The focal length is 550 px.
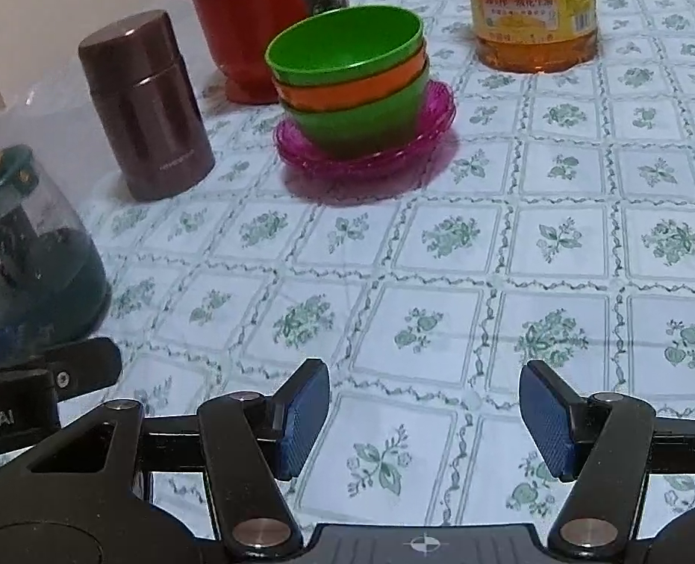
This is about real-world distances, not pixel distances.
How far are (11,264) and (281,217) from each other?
24.9cm

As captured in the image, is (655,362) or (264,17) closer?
(655,362)

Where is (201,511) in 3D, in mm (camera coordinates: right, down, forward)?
(-85, 130, 291)

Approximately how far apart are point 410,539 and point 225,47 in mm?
741

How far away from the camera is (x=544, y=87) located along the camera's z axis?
0.59 metres

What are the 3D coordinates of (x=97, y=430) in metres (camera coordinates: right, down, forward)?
(-0.042, 0.025, 0.085)

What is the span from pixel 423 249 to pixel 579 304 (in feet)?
0.43

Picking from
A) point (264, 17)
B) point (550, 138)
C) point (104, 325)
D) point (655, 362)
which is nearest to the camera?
point (655, 362)

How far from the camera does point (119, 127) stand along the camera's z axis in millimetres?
554

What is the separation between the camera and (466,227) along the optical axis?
442mm

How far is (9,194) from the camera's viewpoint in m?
0.37

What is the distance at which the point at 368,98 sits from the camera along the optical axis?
1.495ft

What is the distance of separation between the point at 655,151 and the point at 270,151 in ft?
1.36

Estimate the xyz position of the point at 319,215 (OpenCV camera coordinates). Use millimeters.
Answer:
(-25, -60, 504)

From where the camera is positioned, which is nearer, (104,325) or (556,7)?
(104,325)

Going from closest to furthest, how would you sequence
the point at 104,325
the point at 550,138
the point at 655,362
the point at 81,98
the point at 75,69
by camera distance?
the point at 655,362 < the point at 104,325 < the point at 550,138 < the point at 81,98 < the point at 75,69

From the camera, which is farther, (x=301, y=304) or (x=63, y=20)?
(x=63, y=20)

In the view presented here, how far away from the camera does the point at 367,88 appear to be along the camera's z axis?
0.45 m

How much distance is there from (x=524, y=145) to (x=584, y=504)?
49.5 centimetres

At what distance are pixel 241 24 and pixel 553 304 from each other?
53.5 cm

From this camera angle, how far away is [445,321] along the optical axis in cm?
37.2

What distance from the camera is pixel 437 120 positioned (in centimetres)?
52.2

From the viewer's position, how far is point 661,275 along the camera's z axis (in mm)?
350
